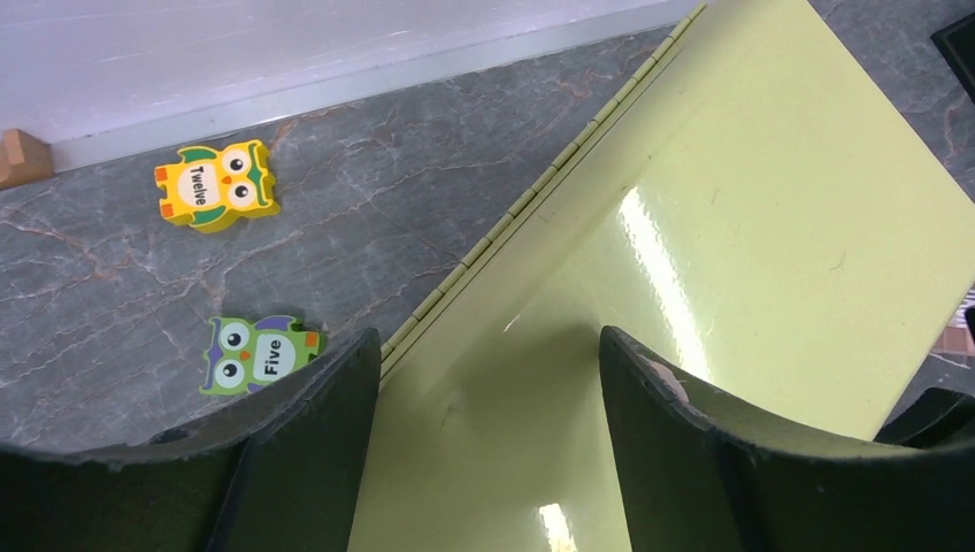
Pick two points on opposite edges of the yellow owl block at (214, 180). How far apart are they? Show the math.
True span: about 5.4 cm
Opposite edges: (209, 148), (223, 229)
Span in the image = sqrt((223 - 209)^2 + (229 - 148)^2) = 82 px
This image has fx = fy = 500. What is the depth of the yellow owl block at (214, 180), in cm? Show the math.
Depth = focal length * true span / span in the image = 500 * 5.4 / 82 = 32.9 cm
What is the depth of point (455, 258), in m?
0.35
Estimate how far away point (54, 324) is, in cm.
31.6
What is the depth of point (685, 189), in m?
0.16
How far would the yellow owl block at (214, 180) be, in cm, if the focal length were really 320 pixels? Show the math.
Depth = focal length * true span / span in the image = 320 * 5.4 / 82 = 21.1 cm
